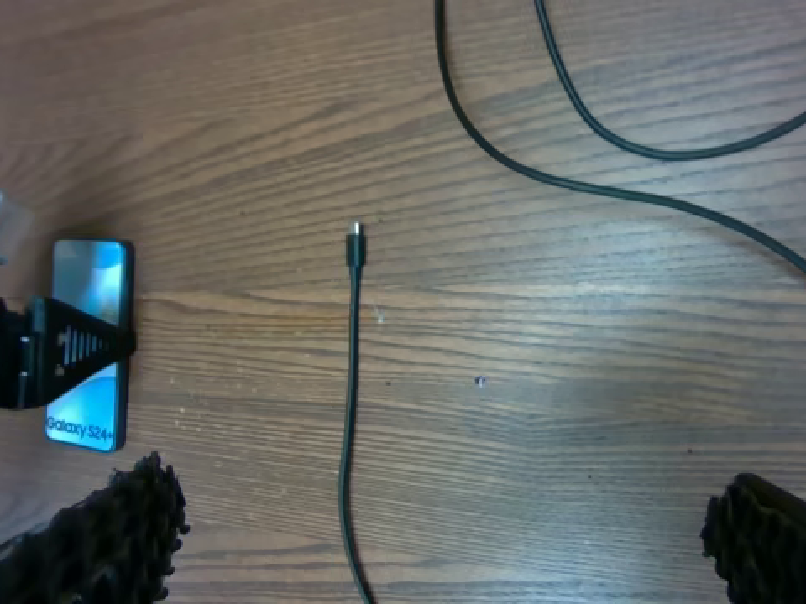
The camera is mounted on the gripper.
In the direction the gripper is pointing, how far off is the phone near (93, 262) in meters?
Answer:
0.301
Check whether the phone near (93, 262) lies right of the TCP. Return a boolean.
Answer:
false
